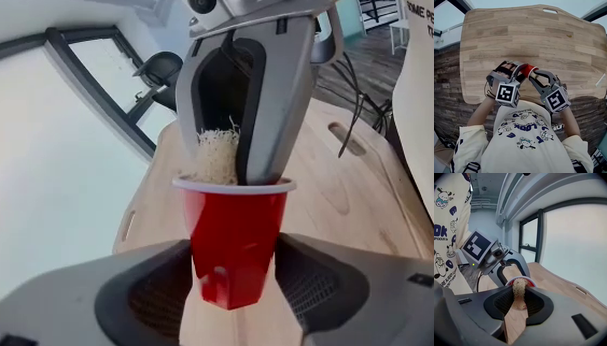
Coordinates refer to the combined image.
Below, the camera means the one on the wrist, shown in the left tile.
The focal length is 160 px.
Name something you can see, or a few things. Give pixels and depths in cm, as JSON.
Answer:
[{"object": "pale fibre scrubber", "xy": [215, 155], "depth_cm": 7.6}]

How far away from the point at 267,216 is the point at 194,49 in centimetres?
12.8

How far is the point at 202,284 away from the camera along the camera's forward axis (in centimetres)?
10.8

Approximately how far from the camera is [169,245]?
0.100 m

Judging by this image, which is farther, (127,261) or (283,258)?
(283,258)

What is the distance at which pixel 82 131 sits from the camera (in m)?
0.816

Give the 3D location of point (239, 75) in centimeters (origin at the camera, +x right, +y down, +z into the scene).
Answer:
(1.6, -7.3, 10.7)

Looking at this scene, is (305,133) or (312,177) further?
(305,133)

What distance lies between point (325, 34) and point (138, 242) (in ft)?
1.818

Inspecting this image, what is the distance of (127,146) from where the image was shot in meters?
1.131

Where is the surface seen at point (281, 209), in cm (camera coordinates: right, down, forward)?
(3.8, 2.2, 9.3)

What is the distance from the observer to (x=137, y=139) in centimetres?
114.5

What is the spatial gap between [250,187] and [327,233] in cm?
21.2

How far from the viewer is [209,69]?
9.8 centimetres

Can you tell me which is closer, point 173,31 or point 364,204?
point 364,204

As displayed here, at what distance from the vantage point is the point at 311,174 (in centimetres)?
27.9

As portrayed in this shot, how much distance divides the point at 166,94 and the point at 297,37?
1.032m

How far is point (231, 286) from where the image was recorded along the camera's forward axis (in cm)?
9.8
